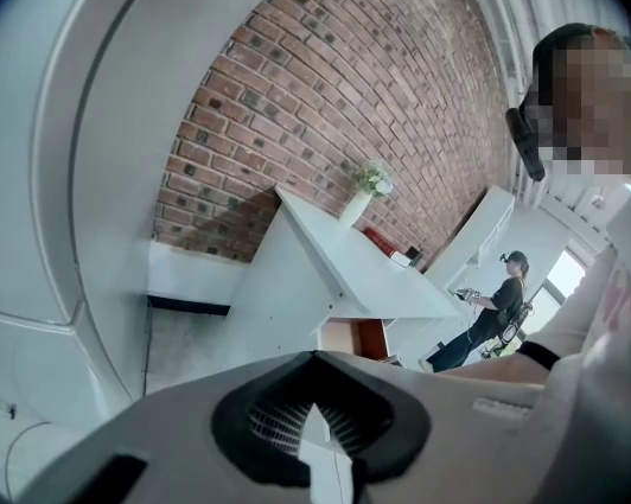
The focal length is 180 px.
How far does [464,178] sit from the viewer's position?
118.2 centimetres

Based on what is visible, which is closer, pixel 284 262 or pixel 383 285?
pixel 383 285

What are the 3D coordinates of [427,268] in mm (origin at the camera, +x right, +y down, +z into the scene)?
(1258, 172, 1830)

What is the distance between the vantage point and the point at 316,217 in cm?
61.3

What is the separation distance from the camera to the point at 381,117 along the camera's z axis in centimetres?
67.7

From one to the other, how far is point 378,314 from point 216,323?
87.9 centimetres

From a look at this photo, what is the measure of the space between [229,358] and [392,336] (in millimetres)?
918

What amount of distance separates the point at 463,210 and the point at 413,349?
1472 millimetres

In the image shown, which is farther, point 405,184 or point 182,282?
point 405,184

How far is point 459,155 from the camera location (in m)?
1.008

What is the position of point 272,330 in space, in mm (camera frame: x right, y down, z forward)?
(-122, 221, 469)

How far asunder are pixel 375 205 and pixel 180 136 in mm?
935

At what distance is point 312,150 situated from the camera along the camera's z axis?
0.661 metres

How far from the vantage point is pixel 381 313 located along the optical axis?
27.2 cm

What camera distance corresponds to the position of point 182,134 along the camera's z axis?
0.439m

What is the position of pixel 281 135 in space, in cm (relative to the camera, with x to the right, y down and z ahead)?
(-11.8, -42.1, 58.4)

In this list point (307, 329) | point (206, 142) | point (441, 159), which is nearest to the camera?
point (307, 329)

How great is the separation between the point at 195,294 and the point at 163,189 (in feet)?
1.652

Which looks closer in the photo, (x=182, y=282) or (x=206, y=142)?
(x=206, y=142)

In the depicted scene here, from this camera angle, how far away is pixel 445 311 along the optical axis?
0.716m

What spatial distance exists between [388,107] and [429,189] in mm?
655

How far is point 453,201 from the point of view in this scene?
4.246 ft

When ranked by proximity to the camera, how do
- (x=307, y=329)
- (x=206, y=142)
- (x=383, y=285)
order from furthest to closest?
(x=206, y=142)
(x=383, y=285)
(x=307, y=329)
